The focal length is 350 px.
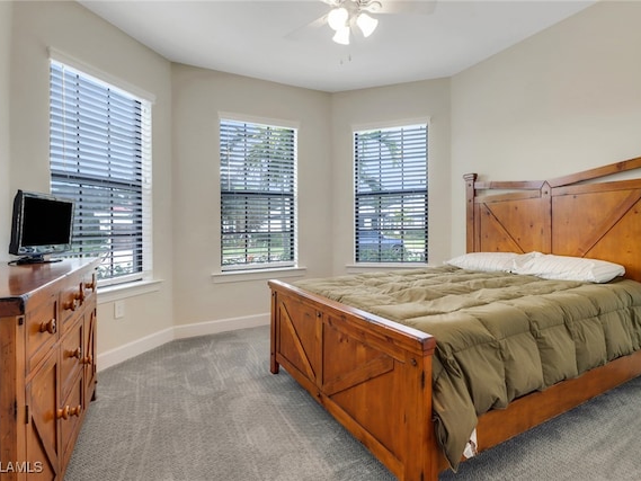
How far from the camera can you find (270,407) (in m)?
2.23

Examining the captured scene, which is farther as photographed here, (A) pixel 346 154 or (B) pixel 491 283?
(A) pixel 346 154

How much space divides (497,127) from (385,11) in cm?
194

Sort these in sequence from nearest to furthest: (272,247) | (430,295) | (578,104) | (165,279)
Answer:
(430,295)
(578,104)
(165,279)
(272,247)

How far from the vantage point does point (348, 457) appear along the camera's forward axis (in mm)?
1722

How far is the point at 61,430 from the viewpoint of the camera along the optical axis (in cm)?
144

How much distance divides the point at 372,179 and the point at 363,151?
1.22ft

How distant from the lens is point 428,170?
4150 mm

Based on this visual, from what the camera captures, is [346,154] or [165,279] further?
[346,154]

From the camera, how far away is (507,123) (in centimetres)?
350

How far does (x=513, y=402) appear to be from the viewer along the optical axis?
1.59 m

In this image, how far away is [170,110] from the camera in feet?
11.7

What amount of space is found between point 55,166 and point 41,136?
0.23 m

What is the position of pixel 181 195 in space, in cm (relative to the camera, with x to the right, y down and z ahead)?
(-142, -46, 364)

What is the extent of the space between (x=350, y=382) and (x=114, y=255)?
2.40 meters

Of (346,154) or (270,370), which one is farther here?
(346,154)

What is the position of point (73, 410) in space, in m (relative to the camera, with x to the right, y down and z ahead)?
(-1.06, 0.73, 1.53)

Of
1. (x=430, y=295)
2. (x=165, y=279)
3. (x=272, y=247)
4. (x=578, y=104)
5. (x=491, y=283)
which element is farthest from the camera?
(x=272, y=247)

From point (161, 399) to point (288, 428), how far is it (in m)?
0.94

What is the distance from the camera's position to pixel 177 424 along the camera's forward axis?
80.6 inches

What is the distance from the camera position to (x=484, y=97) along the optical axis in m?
3.70

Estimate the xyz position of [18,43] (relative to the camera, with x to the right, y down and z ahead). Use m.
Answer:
(-1.92, -1.25, 2.27)

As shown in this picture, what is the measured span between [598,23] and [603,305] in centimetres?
228
